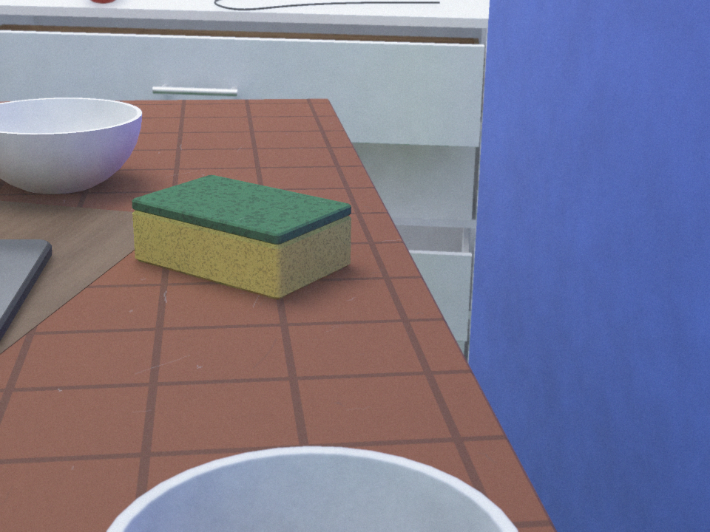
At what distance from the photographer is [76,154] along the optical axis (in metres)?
0.692

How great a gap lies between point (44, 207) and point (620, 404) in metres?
0.405

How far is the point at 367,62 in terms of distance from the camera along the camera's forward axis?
1.509 meters

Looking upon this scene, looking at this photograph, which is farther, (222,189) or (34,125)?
(34,125)

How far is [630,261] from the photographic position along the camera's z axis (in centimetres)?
71.0

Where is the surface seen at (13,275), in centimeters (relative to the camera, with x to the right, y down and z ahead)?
(-17.6, 0.5, 55.5)

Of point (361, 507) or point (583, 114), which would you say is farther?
point (583, 114)

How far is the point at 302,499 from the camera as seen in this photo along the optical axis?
0.817 feet

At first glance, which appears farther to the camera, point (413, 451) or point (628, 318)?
point (628, 318)

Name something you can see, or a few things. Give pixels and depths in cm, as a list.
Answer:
- bowl (65,151): 68.7 cm

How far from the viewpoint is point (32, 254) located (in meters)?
0.586

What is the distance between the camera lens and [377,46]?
1.500 metres

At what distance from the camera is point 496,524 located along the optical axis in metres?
0.220

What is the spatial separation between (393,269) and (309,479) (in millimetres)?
356

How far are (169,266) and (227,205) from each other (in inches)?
1.82

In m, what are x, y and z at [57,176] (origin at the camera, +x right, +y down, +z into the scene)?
(-0.193, -0.058, 0.699)

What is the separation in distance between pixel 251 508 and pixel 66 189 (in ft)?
1.677

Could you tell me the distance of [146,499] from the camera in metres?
0.226
